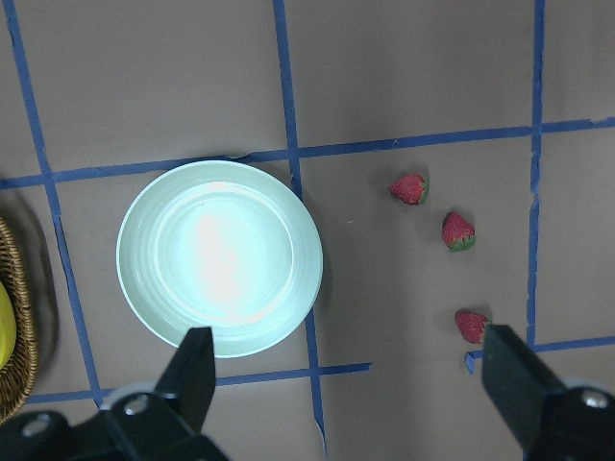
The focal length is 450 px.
- width across the strawberry at (410, 187) (millimetres): 31
- camera depth of the plate at (218, 250) (millimetres): 451
- depth to the strawberry at (410, 187) (millimetres): 420
